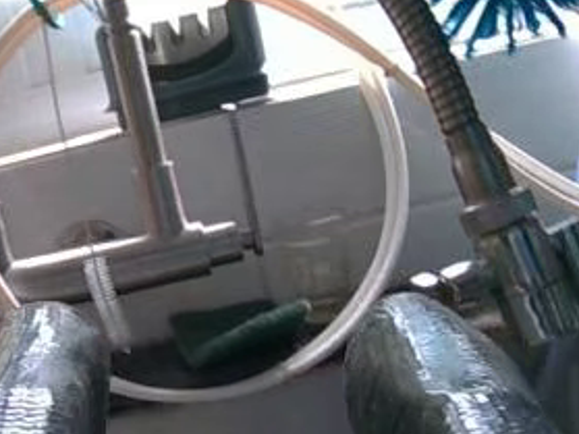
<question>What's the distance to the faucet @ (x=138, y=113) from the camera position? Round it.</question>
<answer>approximately 0.42 metres</answer>
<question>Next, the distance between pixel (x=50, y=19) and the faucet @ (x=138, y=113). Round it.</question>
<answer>approximately 0.06 metres</answer>
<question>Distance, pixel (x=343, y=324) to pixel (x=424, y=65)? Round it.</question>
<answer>approximately 0.18 metres</answer>
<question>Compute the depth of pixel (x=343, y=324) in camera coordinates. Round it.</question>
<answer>approximately 0.43 metres</answer>
